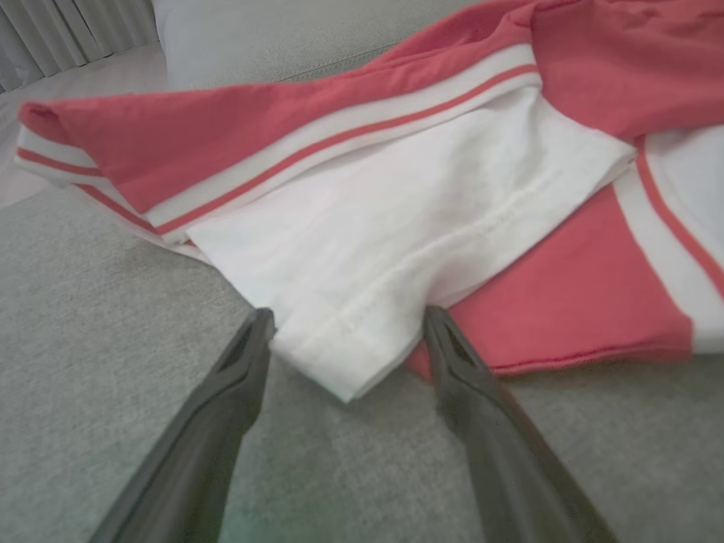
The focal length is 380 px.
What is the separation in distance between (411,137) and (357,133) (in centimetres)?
2.1

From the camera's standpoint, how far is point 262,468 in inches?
3.32

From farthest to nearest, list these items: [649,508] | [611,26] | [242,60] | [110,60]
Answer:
1. [110,60]
2. [242,60]
3. [611,26]
4. [649,508]

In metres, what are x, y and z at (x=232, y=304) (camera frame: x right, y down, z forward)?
(-0.042, 0.011, 0.121)

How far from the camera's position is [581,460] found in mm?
78

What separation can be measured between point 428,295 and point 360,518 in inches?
2.20

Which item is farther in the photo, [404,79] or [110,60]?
[110,60]

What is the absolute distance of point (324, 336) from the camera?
0.10 metres

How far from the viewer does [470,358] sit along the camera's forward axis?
0.278 feet

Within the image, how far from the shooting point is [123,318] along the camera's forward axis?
12.3 centimetres

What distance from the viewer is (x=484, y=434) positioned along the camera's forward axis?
0.230ft

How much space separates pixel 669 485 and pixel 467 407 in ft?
0.14

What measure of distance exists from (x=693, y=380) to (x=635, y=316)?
0.02 m

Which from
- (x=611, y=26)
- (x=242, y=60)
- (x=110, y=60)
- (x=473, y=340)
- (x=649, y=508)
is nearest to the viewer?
(x=649, y=508)

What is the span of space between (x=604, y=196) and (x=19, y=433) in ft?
0.62

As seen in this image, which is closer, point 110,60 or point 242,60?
point 242,60

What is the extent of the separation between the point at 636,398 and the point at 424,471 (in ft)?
0.17

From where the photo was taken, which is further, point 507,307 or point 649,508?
point 507,307

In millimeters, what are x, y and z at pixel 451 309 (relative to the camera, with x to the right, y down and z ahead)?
(25, 11, 107)

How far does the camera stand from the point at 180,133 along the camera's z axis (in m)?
0.14

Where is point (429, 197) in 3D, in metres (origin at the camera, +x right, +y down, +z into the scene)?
(0.021, -0.023, 0.120)

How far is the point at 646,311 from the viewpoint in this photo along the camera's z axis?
88mm

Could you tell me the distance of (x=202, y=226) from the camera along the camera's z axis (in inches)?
5.46
